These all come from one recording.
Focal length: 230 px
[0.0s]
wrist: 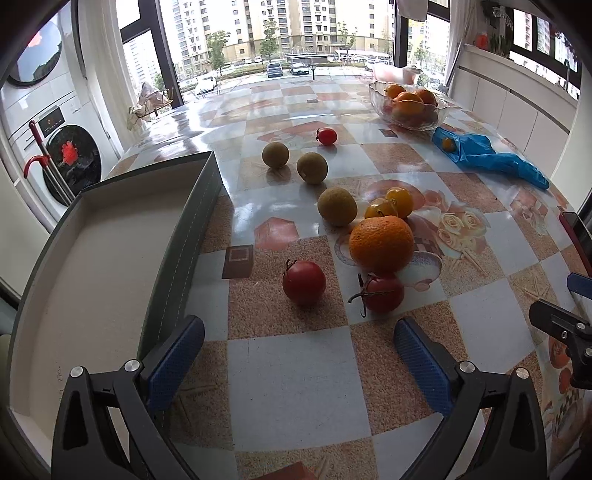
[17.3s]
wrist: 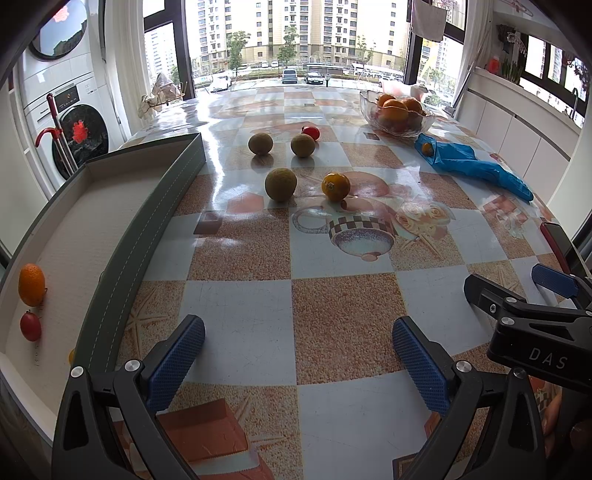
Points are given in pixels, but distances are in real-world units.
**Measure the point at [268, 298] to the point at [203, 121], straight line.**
14.6 inches

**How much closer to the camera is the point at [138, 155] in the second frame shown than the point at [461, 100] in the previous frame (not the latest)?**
37.6 inches

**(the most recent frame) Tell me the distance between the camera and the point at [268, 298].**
5.0 inches

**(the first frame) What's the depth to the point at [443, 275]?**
5.1 inches

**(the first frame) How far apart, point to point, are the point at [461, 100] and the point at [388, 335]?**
82.0 inches

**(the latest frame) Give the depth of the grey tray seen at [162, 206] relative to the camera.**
6.0 inches

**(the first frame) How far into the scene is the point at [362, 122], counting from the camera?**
10.8 inches

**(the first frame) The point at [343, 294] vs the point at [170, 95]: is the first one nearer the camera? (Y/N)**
Y

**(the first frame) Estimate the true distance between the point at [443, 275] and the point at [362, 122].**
9.6 inches

